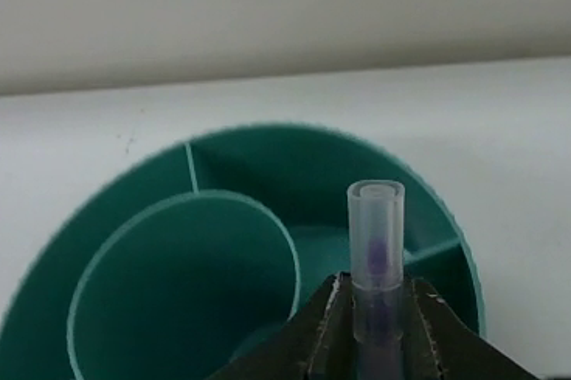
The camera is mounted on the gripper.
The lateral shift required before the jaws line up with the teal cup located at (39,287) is 111 mm to the left.
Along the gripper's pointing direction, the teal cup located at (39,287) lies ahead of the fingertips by 28 mm.
